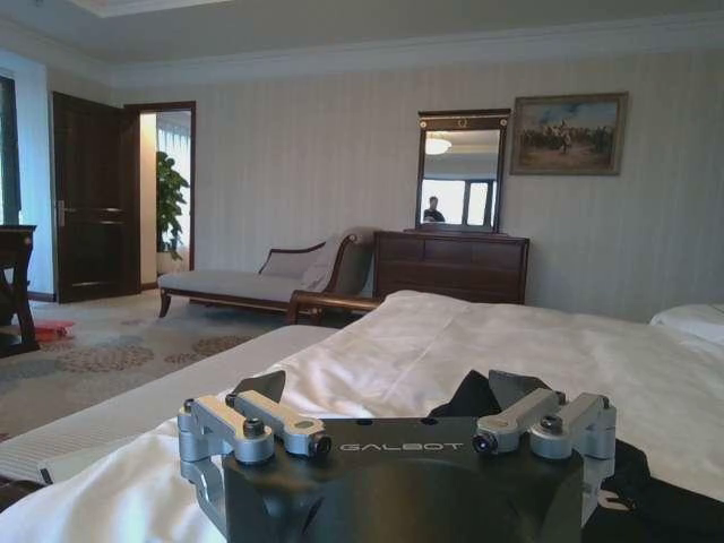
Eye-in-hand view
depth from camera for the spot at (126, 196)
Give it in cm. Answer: Roughly 470.5 cm.
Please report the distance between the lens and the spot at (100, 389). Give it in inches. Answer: Roughly 89.1 in.
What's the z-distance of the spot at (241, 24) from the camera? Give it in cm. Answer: Roughly 351.7 cm.
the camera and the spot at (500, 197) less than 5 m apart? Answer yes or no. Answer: Yes.
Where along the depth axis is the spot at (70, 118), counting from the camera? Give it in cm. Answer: Roughly 416.6 cm.
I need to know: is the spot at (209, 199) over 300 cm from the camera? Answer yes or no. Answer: Yes.
